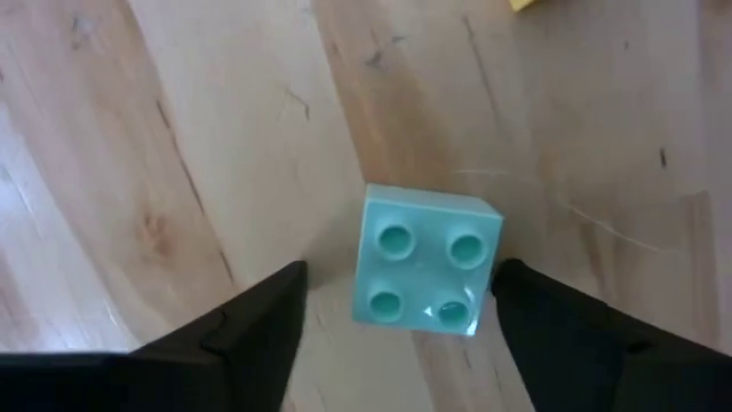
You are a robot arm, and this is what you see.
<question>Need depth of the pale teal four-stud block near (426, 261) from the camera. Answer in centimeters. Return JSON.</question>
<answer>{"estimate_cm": 8.0}</answer>
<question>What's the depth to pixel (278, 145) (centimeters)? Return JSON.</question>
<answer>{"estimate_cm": 9.4}</answer>
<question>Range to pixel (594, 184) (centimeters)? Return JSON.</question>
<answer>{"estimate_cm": 9.6}</answer>
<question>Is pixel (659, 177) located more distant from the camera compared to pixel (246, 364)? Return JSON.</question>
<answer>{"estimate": true}</answer>
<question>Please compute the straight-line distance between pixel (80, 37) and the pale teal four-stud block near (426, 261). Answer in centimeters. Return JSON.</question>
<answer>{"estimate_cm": 9.7}</answer>
